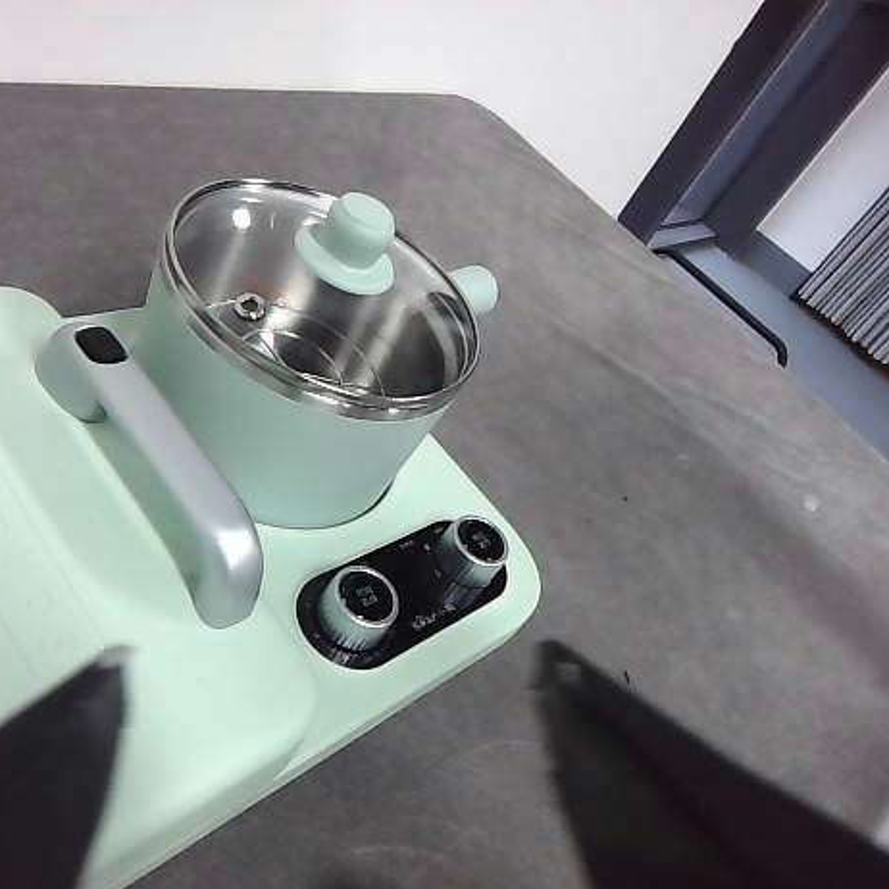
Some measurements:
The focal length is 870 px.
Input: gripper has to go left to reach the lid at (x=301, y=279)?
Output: yes
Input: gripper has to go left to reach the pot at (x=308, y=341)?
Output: yes
